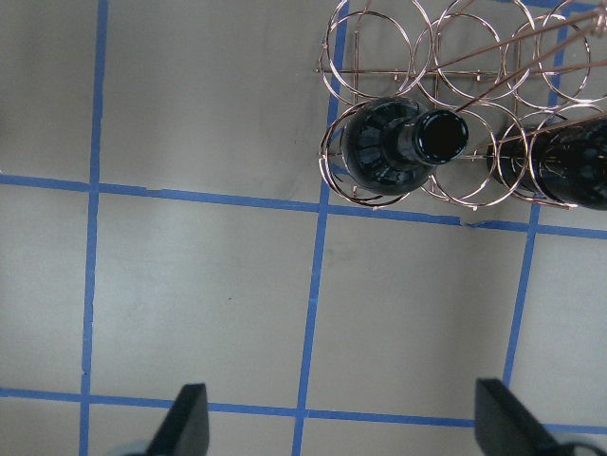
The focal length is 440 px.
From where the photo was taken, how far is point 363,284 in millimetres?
492

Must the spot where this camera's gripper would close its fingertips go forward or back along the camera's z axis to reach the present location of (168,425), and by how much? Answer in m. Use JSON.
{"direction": "back", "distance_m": 0.043}

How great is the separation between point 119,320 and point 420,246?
34.3 cm

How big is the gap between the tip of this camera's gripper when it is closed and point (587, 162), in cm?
27.4

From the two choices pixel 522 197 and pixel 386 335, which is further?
pixel 386 335

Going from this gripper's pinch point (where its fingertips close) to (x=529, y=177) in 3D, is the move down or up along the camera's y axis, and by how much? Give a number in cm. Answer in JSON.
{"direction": "up", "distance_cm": 10.3}

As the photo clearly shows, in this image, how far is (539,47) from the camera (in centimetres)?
46.3

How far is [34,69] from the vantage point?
0.444 meters

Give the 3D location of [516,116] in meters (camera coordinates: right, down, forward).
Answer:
(0.224, -0.118, 0.474)

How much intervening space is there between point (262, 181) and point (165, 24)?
0.610 ft

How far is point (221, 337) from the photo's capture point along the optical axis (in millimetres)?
492

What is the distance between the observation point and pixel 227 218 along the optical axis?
47.4cm

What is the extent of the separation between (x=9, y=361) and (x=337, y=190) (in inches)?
16.06

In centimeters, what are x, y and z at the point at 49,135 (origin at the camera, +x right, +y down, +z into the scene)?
(-26.9, -9.3, 45.3)

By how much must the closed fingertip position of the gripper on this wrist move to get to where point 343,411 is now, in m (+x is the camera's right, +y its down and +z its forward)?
(0.029, 0.158, 0.351)

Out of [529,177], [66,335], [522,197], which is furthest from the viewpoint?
[66,335]

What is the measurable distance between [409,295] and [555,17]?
0.334 m

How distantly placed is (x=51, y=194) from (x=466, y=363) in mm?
496

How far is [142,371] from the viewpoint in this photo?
1.615 feet

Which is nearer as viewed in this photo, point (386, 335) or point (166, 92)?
point (166, 92)

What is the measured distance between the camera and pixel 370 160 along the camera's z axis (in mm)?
302

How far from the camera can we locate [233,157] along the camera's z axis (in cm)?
46.6

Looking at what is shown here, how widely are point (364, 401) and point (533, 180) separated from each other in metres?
0.306

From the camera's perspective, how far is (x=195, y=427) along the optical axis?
12.9cm

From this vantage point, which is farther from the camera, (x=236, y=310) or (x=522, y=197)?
(x=236, y=310)

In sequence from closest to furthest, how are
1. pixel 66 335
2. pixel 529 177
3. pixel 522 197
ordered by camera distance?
pixel 529 177 < pixel 522 197 < pixel 66 335

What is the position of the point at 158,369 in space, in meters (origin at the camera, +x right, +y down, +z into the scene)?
(-0.169, 0.162, 0.493)
